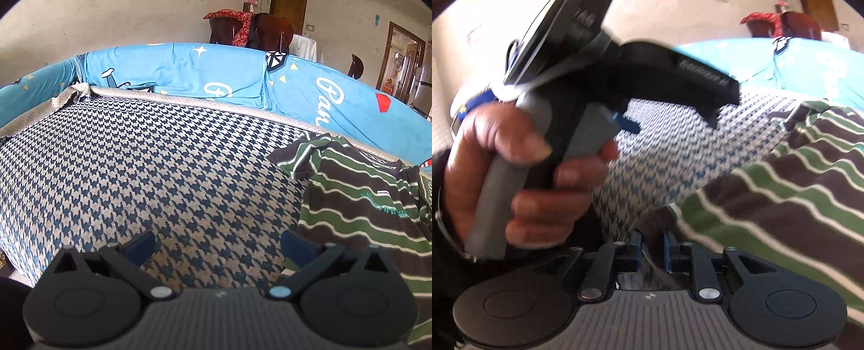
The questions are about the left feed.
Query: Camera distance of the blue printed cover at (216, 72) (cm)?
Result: around 47.1 centimetres
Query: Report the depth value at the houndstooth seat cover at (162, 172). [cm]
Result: around 30.1 centimetres
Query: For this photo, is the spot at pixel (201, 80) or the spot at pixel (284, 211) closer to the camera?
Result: the spot at pixel (284, 211)
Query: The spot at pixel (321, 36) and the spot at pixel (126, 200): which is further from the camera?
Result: the spot at pixel (321, 36)
